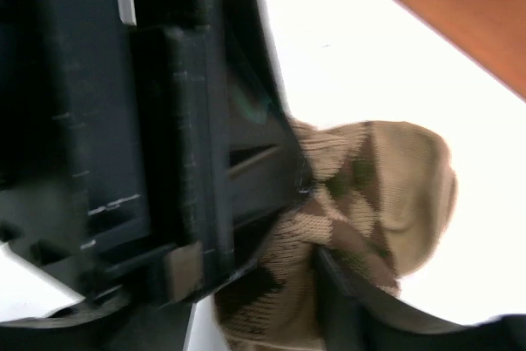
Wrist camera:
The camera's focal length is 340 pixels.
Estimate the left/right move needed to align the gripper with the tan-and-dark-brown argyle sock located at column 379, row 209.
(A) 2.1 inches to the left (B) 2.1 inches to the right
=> B
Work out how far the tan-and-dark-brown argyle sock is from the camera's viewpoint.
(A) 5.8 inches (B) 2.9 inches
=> A
